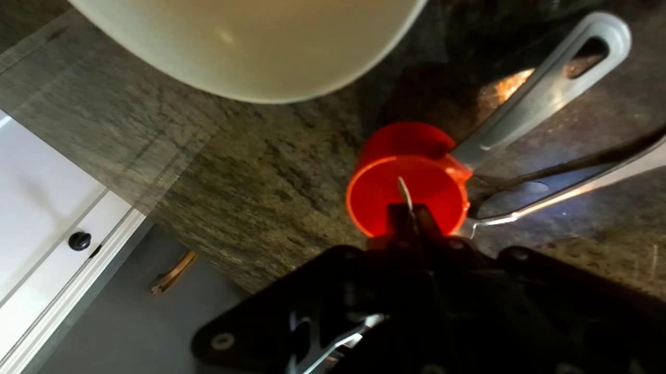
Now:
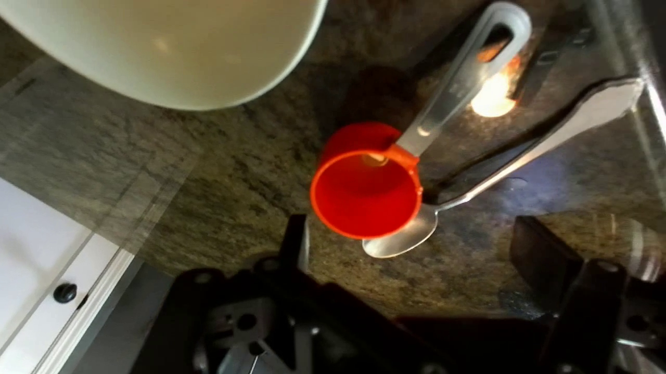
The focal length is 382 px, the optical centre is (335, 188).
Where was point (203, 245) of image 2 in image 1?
[222, 222]
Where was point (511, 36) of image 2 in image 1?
[605, 52]
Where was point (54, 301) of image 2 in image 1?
[68, 247]
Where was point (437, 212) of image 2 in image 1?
[475, 225]
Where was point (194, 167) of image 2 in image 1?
[224, 145]
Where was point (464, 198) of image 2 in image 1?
[510, 217]
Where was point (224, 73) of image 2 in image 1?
[282, 64]
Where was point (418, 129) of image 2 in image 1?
[478, 141]
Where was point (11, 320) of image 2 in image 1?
[27, 261]
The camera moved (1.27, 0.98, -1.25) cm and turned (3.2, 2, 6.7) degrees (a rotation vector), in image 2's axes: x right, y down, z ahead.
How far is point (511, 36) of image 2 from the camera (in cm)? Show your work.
Same point in image 1: (605, 52)
Lens distortion: small
Without the rotation = (605, 52) rotated by (-3.2, -2, -6.7) degrees = (565, 50)
Shift in x = 565 − 511 = 54 px
Pixels from centre = 565 − 335 = 230 px
Depth = (focal length × move right − pixels from centre × move ahead) / shift = (382 × 1.27 − 230 × (-1.25)) / 54 = (485.14 − (-287.5)) / 54 = 772.64 / 54 = 14.3 cm
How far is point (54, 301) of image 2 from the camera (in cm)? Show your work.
Same point in image 1: (68, 247)
Lens distortion: small
Without the rotation = (68, 247) rotated by (-3.2, -2, -6.7) degrees = (54, 304)
Shift in y = 304 − 301 = 3 px, too small to triangulate
Depth ≈ 134.6 cm
